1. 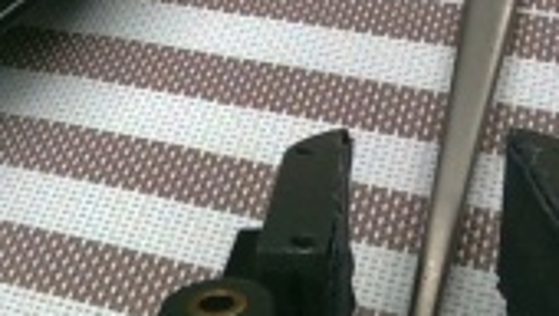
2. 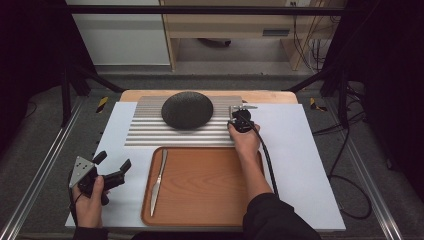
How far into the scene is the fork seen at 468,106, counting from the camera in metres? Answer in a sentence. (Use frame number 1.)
Along the camera's viewing axis, the fork seen at 468,106 is 0.132 metres out.
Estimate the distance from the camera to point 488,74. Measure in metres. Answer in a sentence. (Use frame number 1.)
The camera depth at point 488,74 is 0.135 metres.
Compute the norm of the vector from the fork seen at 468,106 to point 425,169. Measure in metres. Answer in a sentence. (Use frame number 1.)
The actual distance between the fork seen at 468,106 and point 425,169 is close to 0.014 metres.
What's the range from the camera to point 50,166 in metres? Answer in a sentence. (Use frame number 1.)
By my estimate, point 50,166 is 0.149 metres from the camera.
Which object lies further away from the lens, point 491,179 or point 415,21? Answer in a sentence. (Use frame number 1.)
Between point 415,21 and point 491,179, the one that lies farther from the camera is point 415,21.
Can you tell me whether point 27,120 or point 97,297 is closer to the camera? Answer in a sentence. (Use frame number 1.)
Between point 97,297 and point 27,120, the nearer to the camera turns out to be point 97,297.
